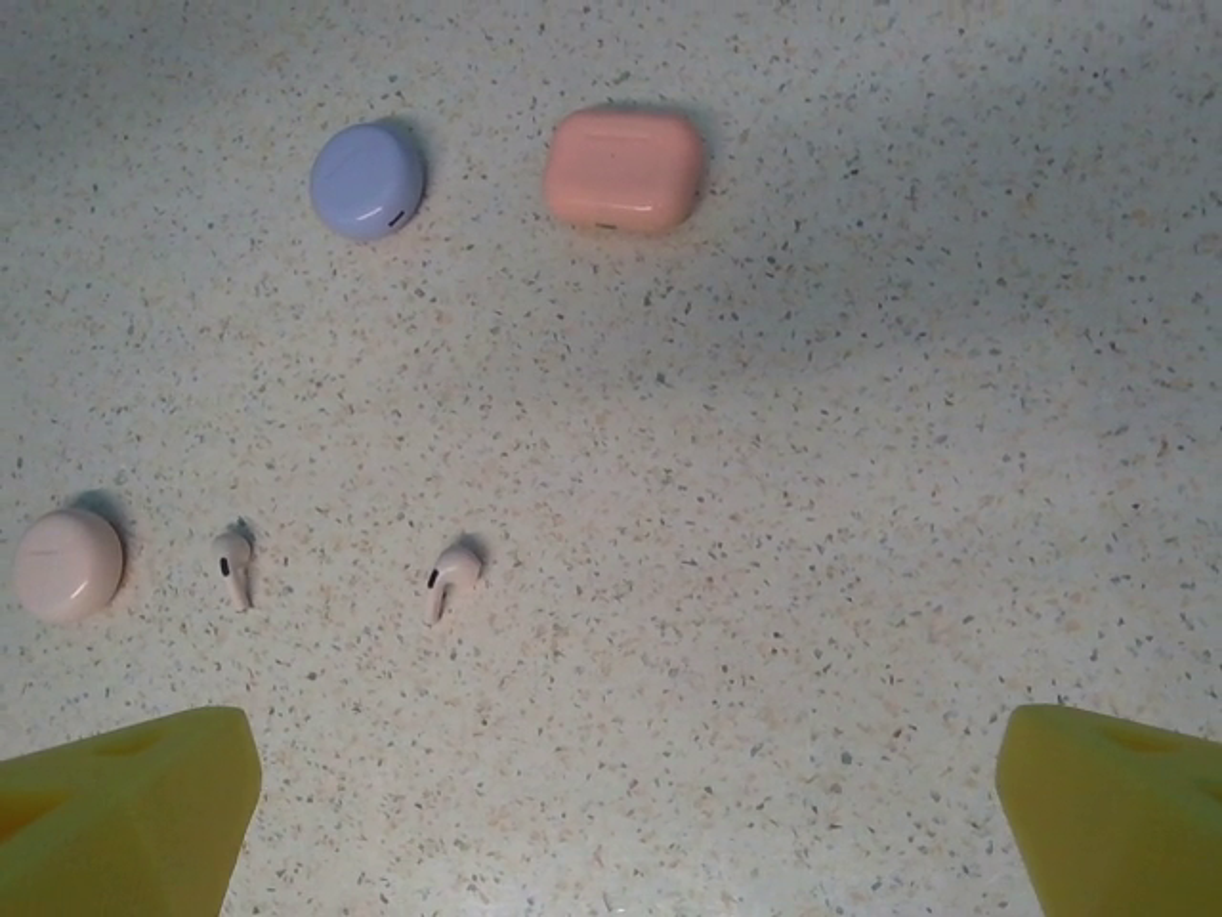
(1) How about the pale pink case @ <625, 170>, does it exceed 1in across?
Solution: yes
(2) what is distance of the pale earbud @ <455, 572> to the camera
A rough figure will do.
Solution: 11in
